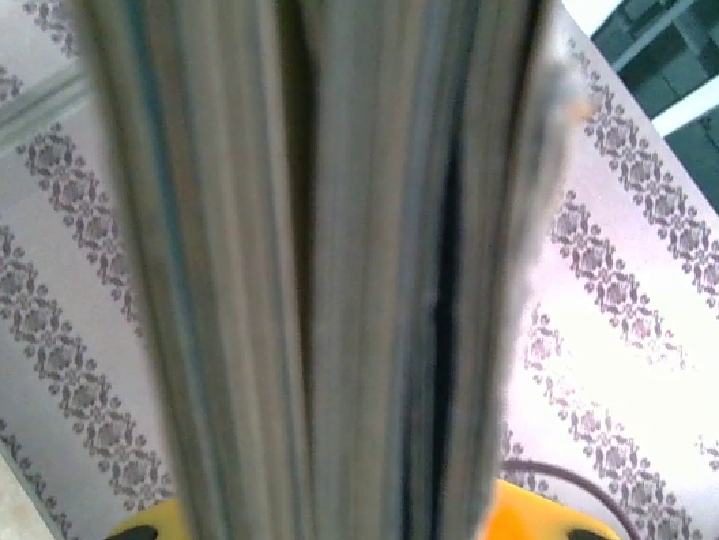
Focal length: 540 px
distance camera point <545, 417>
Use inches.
Approx. 28.5 in

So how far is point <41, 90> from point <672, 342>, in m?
Approx. 0.920 m

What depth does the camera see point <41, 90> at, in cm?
Approx. 70.2 cm

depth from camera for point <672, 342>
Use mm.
Approx. 739 mm

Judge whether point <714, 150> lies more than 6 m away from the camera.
No

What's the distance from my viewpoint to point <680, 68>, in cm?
Approx. 230.7 cm

